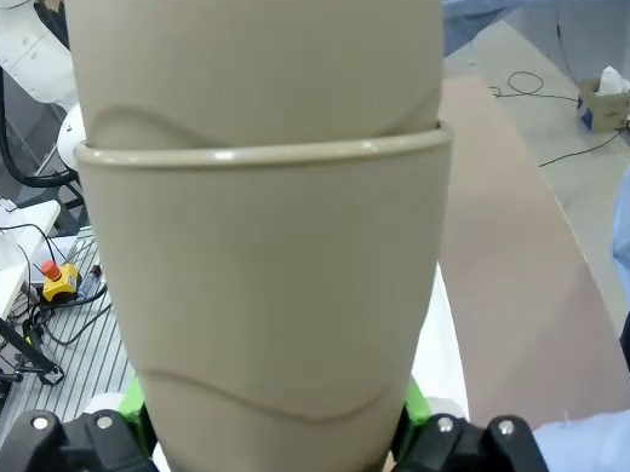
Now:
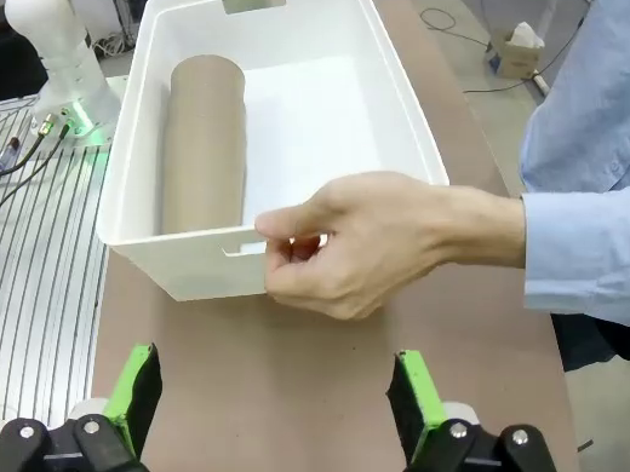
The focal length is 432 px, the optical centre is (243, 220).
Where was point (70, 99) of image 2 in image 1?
hidden
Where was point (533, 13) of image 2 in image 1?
[616, 55]
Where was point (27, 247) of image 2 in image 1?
[102, 378]
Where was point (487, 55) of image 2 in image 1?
[579, 111]
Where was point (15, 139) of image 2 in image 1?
[96, 267]
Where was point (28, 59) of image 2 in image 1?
hidden
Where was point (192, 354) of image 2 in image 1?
out of view
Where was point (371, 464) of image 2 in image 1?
out of view
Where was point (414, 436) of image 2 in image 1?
on the gripper
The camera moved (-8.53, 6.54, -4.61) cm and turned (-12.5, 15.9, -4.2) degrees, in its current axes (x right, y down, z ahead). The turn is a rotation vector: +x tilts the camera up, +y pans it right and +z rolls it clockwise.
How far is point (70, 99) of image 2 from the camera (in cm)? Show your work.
Match in image 1: hidden, so can't triangulate
Estimated depth: about 86.6 cm
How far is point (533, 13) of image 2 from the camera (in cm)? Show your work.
Match in image 1: (616, 55)
Lens distortion: too large to triangulate
Estimated depth: about 247.0 cm
